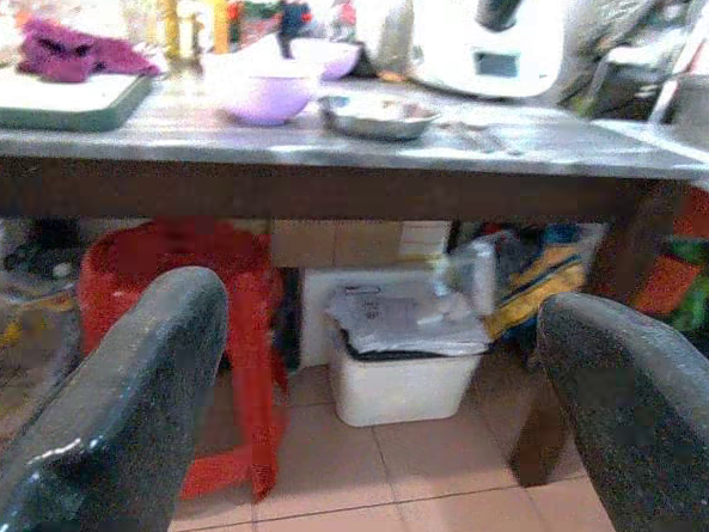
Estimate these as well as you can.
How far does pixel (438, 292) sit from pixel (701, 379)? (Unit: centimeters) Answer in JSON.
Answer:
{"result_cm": 111.1}
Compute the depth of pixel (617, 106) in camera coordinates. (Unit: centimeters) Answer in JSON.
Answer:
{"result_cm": 109.4}
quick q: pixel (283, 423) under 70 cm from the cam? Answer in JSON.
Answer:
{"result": false}
